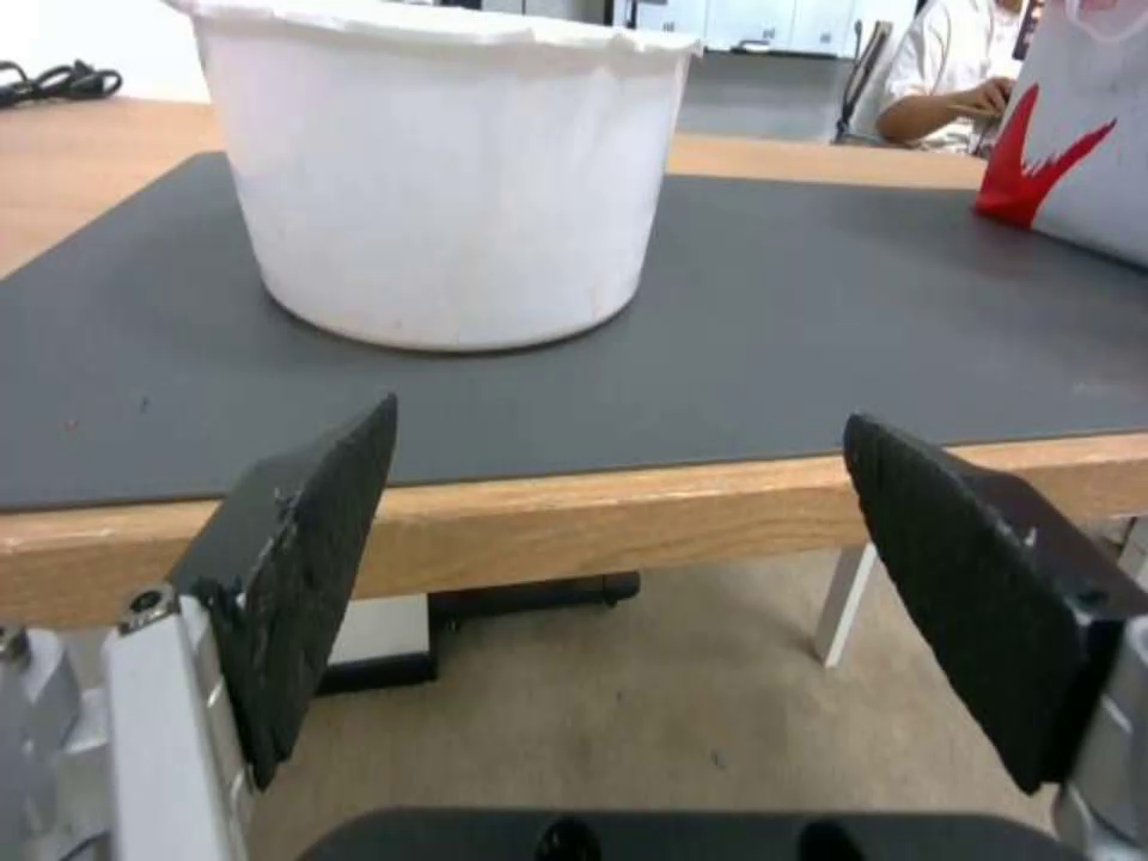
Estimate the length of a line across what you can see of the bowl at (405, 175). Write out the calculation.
Actual size ≈ 18.6 cm
Edges: (228, 158), (657, 201)
Size in the image = √((657 - 228)² + (201 - 158)²) = 431 px
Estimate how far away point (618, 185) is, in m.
0.245
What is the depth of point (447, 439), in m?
0.206
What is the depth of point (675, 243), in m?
0.388
